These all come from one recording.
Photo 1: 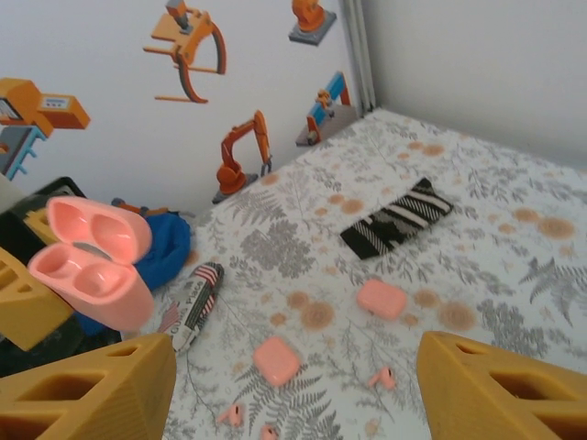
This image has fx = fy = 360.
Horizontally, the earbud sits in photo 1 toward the right.
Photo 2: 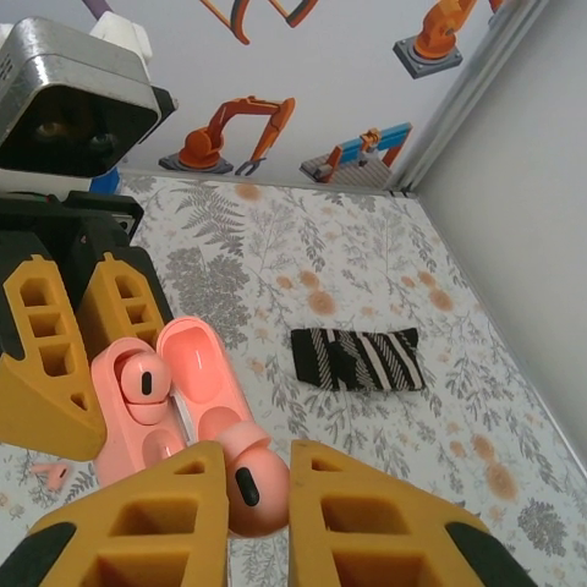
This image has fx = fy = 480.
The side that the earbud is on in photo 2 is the left.
